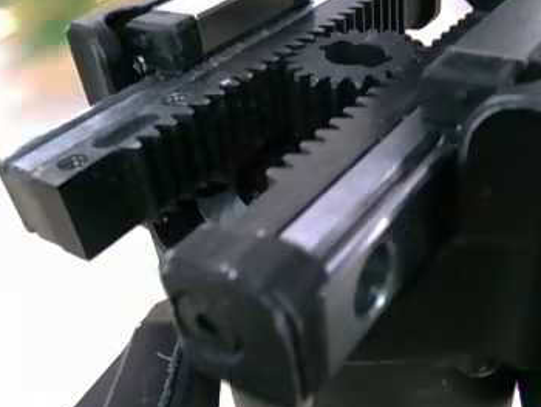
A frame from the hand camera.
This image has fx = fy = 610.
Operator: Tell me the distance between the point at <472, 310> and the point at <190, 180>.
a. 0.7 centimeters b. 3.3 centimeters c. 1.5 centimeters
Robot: b
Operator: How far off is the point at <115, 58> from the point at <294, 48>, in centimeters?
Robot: 2.1 centimeters
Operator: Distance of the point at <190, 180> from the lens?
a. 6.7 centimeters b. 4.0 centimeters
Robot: a
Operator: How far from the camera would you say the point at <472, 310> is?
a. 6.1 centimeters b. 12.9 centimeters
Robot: a
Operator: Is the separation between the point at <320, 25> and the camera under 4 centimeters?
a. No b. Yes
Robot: a
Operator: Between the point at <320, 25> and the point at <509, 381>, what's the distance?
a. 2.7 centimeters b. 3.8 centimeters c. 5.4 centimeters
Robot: c
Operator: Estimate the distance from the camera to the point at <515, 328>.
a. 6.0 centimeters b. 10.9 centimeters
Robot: a
